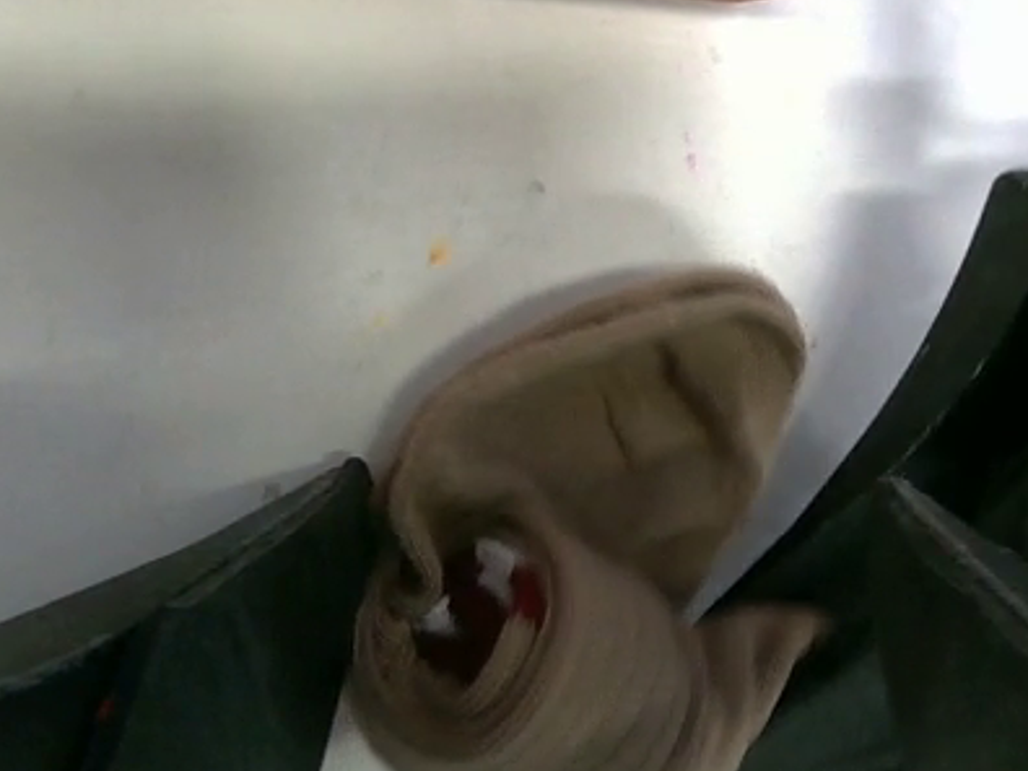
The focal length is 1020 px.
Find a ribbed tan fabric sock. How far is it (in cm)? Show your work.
Pixel: (603, 445)
Edges: (403, 445), (806, 649)
Size in pixels = √((806 - 403)² + (649 - 445)²) = 452 px
True size ≈ 7.5 cm
Depth = focal length · true size / size in pixels = 1020 · 7.5 / 452 = 16.9 cm
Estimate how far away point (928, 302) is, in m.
0.256
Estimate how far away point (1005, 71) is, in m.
0.268
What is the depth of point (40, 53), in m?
0.119
